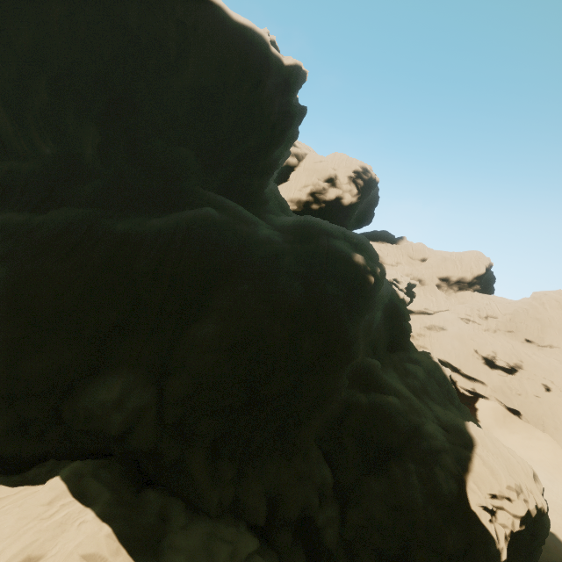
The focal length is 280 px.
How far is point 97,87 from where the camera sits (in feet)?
68.4

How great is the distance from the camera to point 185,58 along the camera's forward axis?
25109mm

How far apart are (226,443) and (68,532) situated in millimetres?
9771

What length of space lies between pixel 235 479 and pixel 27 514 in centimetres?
1173

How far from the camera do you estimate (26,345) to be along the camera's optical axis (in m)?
17.3

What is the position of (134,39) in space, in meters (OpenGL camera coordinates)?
(-11.02, 18.23, -21.17)

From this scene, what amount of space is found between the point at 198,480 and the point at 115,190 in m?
23.4

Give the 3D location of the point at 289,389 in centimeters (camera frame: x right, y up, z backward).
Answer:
(58, -750, -1942)

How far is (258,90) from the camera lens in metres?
28.8

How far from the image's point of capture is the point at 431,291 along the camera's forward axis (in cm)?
7231

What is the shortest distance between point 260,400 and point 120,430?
852 cm

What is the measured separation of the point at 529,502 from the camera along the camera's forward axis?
65.4 ft

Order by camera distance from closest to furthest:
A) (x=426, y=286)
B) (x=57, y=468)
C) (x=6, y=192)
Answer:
(x=57, y=468) → (x=6, y=192) → (x=426, y=286)

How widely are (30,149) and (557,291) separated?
88.9 meters

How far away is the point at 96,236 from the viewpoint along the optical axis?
22.3 meters

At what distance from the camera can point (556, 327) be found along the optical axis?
53906 mm

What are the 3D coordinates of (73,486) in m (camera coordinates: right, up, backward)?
(-9.78, -9.65, -13.23)

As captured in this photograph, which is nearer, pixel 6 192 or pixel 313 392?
pixel 313 392

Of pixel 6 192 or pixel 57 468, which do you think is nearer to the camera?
pixel 57 468

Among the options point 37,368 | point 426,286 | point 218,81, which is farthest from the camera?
point 426,286

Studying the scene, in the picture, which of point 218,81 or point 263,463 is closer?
point 263,463

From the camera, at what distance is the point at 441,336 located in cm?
6156

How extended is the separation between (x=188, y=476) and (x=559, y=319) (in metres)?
70.7
